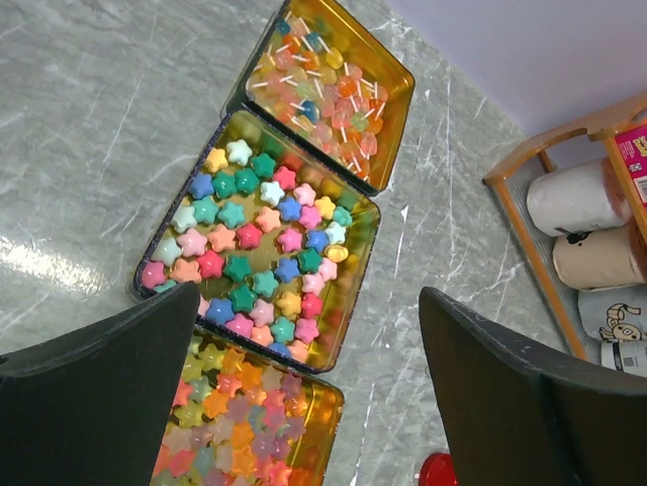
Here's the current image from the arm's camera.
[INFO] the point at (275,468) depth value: 325 mm
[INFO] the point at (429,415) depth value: 450 mm
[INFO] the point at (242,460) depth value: 310 mm
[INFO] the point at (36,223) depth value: 276 mm
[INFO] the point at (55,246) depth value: 280 mm
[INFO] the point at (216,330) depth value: 279 mm
